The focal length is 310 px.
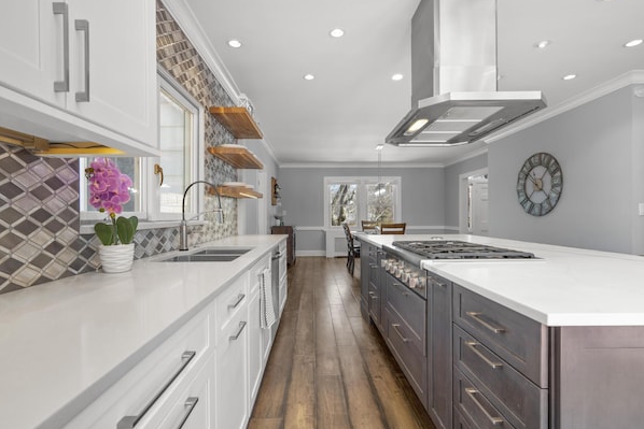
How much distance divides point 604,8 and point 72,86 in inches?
128

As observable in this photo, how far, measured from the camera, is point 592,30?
2.51 meters

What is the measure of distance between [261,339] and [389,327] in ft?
3.28

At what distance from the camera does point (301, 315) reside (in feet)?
11.1

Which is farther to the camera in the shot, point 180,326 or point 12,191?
point 12,191

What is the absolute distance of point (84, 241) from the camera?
127cm

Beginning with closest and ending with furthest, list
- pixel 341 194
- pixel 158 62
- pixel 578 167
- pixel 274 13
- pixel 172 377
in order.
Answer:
1. pixel 172 377
2. pixel 158 62
3. pixel 274 13
4. pixel 578 167
5. pixel 341 194

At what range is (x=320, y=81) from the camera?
11.0 ft

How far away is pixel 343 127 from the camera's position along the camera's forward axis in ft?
16.9

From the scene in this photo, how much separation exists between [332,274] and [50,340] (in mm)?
5306

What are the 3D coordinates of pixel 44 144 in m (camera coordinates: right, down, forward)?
(-0.93, -0.23, 1.01)

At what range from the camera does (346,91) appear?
3671 mm

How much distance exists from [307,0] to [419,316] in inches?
84.5

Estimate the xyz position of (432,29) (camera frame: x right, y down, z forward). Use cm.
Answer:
(71, -120, 199)

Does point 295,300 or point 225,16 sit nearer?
point 225,16

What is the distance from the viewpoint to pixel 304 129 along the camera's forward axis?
523cm

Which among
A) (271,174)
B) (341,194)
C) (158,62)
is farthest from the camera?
(341,194)

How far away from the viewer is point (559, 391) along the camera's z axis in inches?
31.2

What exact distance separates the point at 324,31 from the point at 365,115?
2.19 metres

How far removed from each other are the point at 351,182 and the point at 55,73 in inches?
313

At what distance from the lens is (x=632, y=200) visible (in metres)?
3.26

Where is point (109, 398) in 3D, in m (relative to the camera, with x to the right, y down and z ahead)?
(-0.35, 0.31, 0.50)

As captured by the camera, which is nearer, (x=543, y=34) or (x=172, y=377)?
(x=172, y=377)
